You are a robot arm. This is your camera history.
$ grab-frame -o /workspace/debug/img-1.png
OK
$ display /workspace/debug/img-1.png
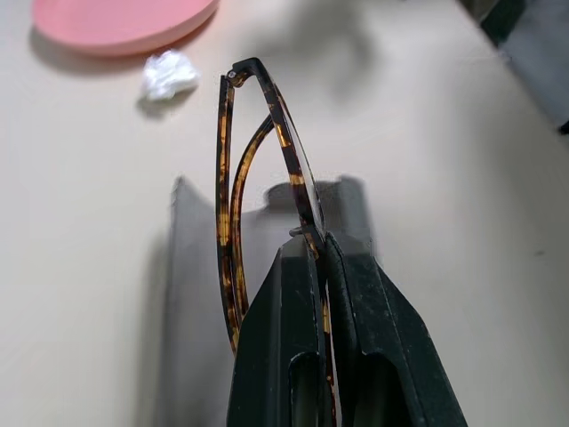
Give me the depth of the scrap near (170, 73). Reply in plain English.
Around 27.7cm.
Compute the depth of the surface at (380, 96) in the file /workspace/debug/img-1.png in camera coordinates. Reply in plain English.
Looks like 26.8cm.
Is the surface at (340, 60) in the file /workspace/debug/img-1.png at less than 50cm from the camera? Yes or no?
Yes.
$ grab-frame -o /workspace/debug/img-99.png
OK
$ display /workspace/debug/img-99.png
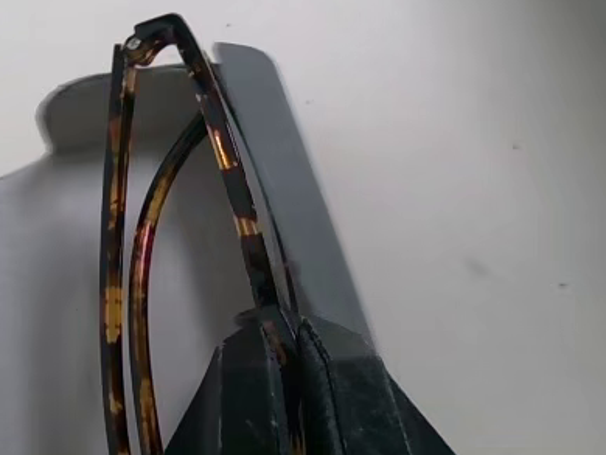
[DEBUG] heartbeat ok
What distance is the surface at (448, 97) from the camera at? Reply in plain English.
It's roughly 18.3cm from the lens.
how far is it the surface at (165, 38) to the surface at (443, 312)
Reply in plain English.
About 8.9cm.
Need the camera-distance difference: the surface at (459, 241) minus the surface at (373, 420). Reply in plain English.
I'd say 9.4cm.
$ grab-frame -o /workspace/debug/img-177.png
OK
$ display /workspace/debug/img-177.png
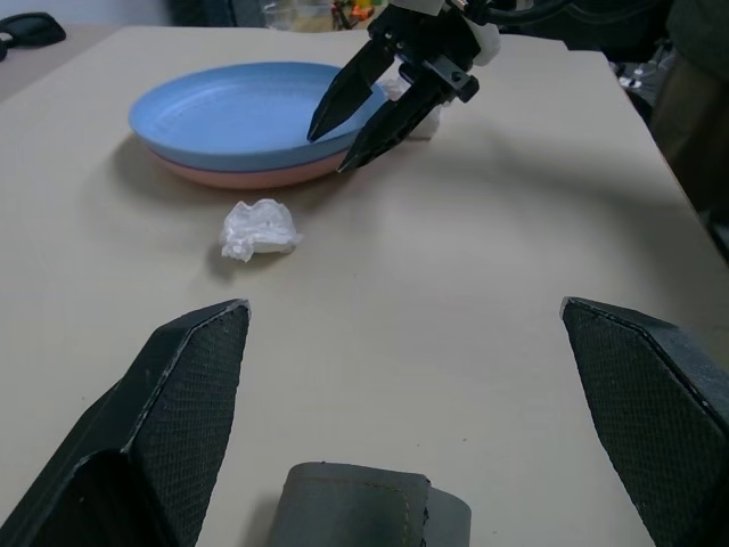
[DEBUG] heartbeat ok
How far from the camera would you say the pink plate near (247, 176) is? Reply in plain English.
It's about 30.1cm away.
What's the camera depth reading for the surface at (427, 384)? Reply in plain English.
20.8cm, roughly.
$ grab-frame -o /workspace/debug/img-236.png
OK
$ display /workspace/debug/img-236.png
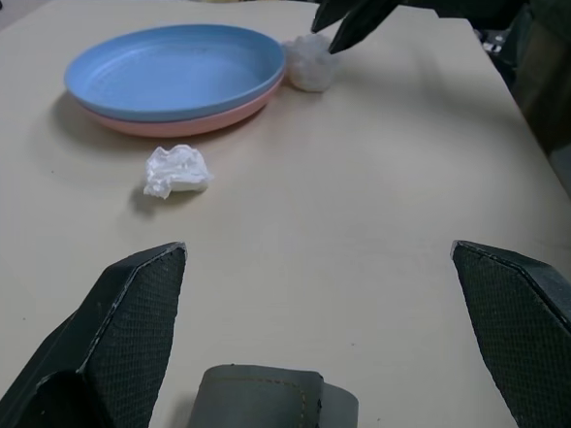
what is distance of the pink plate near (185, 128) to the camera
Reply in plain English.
I'd estimate 30.1cm.
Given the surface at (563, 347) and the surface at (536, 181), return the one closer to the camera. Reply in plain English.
The surface at (563, 347) is nearer the lens.
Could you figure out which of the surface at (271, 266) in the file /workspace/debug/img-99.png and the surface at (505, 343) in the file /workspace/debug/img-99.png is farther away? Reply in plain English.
My answer is the surface at (505, 343) in the file /workspace/debug/img-99.png.
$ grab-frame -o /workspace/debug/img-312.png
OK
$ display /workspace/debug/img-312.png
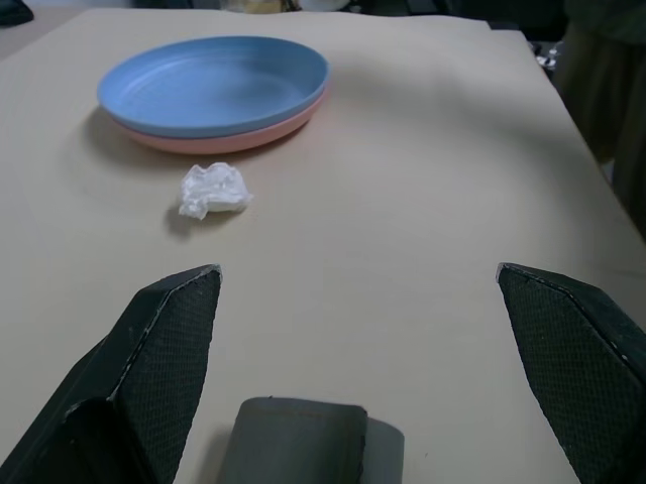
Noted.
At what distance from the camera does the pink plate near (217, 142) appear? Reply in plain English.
Around 29.3cm.
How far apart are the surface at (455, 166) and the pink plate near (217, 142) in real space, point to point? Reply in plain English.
Close to 18.1cm.
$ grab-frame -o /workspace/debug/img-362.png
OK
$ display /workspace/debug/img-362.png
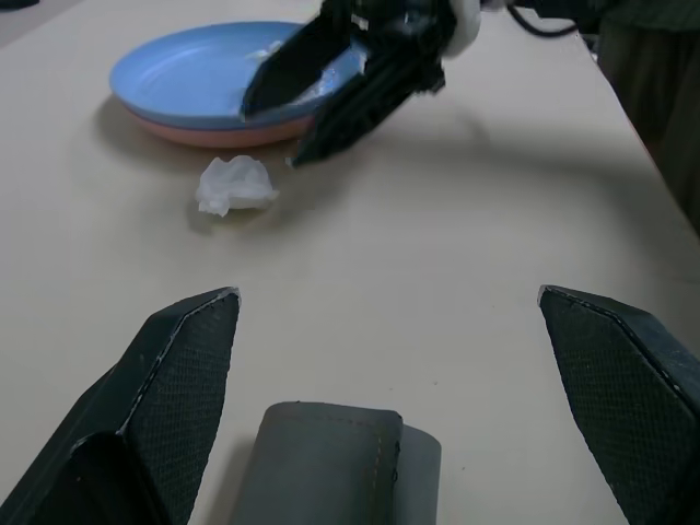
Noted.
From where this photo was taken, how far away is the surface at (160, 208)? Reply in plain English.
Estimated at 27.3cm.
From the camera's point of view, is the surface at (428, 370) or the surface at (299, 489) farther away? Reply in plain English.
The surface at (428, 370) is the more distant one.
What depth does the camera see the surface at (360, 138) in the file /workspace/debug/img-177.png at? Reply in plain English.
Roughly 28.5cm from the viewpoint.
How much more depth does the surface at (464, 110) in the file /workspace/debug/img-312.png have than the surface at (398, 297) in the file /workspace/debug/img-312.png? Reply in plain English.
About 15.7cm further away.
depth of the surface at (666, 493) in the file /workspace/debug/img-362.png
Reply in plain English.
Close to 6.1cm.
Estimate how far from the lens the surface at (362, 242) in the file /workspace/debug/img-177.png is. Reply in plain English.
Maybe 28.2cm.
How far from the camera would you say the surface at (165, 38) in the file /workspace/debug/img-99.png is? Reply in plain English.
Close to 12.5cm.
